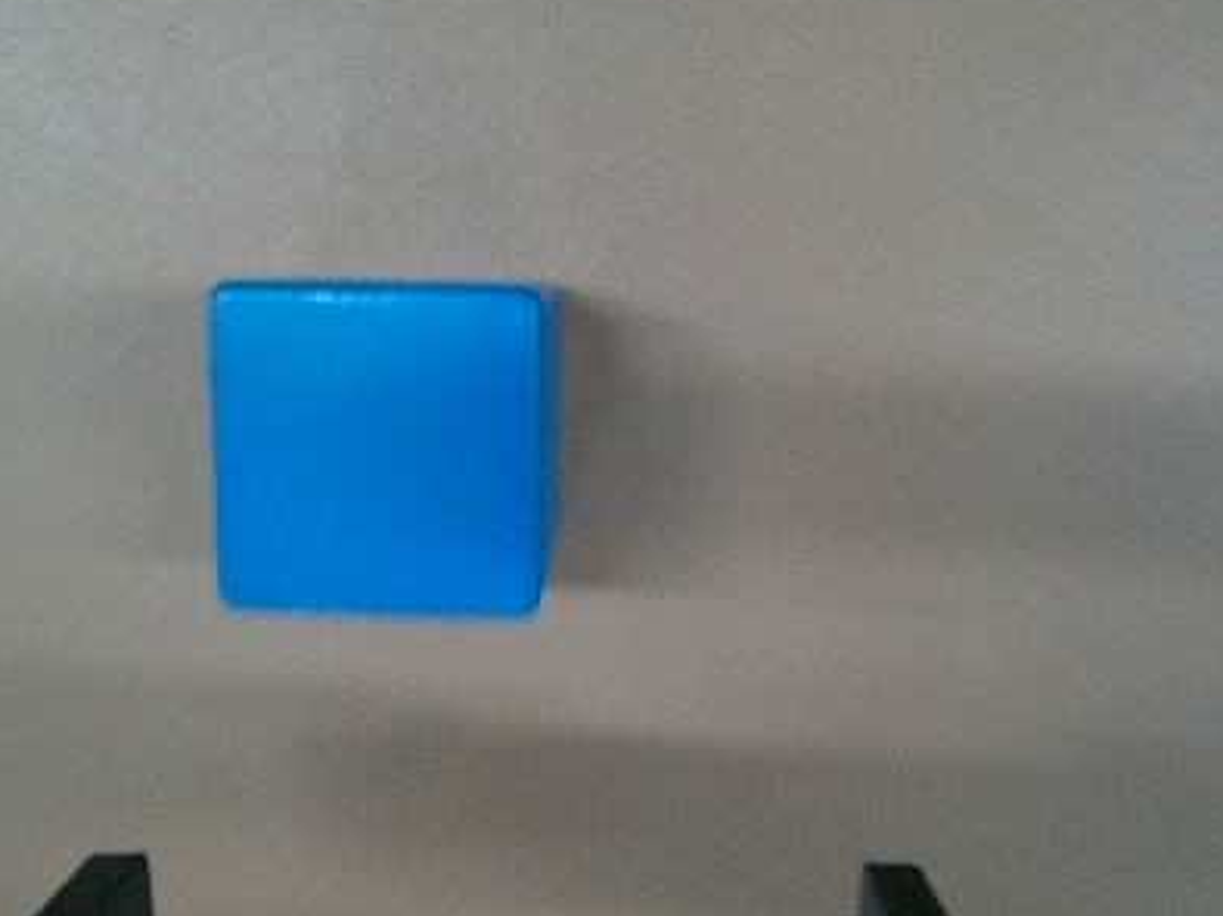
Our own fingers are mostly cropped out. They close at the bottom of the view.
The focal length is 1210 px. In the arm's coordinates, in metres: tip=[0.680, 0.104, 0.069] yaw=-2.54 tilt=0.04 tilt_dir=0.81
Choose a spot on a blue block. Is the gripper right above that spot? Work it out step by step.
Blue block: at (386, 417)
Going straight down, the gripper lands at: (551, 718)
Error right in the picture ≈ -0.018 m
Error up in the picture ≈ 0.063 m
Picture right, in the arm's axes = (cos(yaw), sin(yaw)) = (cos(-2.54), sin(-2.54)) = (-0.824, -0.566)
Picture up, in the arm's axes = (-sin(yaw), cos(yaw)) = (0.566, -0.824)
Move = error right × picture right + error up × picture up = -0.018 × (-0.824, -0.566) + 0.063 × (0.566, -0.824) = (0.050, -0.042) m
Goal = tip + move = (0.680, 0.104) + (0.050, -0.042) = (0.730, 0.062) m
Distance to move = √(0.050² + (-0.042)²) = 0.065 m
Lined up (within 0.02 m)? 0.065 ≥ 0.02, so no
